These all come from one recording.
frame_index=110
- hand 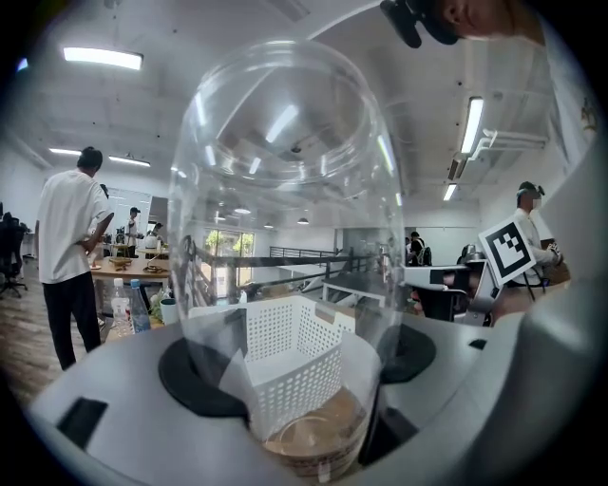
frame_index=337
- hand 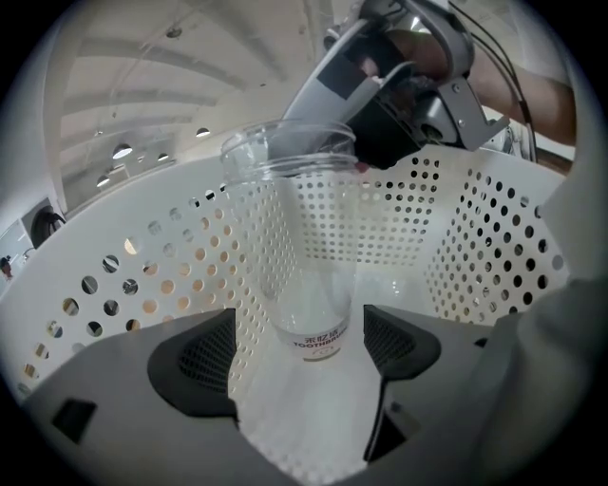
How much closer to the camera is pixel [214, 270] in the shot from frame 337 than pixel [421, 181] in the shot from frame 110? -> 3.60 metres
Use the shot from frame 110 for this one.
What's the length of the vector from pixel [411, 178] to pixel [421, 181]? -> Roughly 0.42 metres
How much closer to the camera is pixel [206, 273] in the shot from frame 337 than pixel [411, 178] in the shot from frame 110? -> 3.59 metres
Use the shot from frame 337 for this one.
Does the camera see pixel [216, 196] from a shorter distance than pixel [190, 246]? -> No
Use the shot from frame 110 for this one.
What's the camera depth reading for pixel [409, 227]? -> Roughly 4.52 metres
